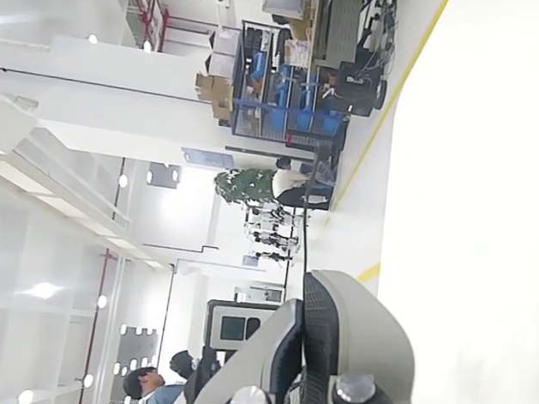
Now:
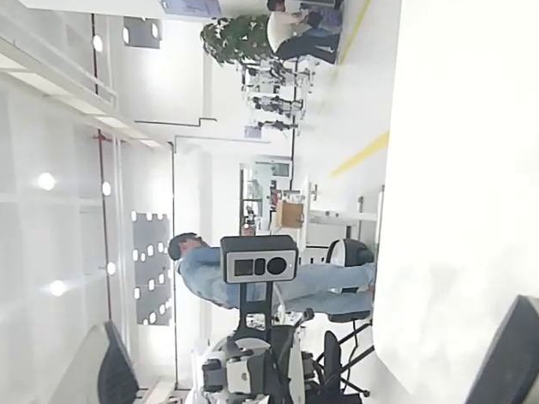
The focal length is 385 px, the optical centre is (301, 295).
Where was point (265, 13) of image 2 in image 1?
[271, 168]
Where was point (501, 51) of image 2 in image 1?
[488, 164]
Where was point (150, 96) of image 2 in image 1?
[161, 225]
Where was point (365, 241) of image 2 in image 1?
hidden
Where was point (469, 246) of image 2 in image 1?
[474, 338]
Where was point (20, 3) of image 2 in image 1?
[63, 145]
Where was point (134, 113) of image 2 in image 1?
[143, 237]
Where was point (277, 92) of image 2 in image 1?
[275, 229]
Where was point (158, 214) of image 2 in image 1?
[148, 328]
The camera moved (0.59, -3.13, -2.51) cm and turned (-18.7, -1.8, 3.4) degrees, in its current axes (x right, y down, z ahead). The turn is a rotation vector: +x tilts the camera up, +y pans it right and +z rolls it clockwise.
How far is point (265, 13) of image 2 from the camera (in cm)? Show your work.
In image 1: (271, 168)
Lens distortion: small
Without the rotation = (271, 168) rotated by (18.7, 1.8, -3.4) degrees = (266, 8)
Shift in y = 8 − 13 = -5 px, too small to triangulate
Depth ≈ 454.5 cm
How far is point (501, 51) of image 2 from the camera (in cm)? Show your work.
In image 1: (488, 164)
Lens distortion: small
Without the rotation = (488, 164) rotated by (18.7, 1.8, -3.4) degrees = (529, -20)
Shift in y = -20 − 51 = -71 px
Pixels from centre = -20 − 295 = -315 px
Depth = (focal length × move down − pixels from centre × move ahead) / shift = (385 × (-3.13) − (-315) × (-2.51)) / (-71) = (-1205.05 − 790.65) / (-71) = -1995.7 / (-71) = 28.1 cm
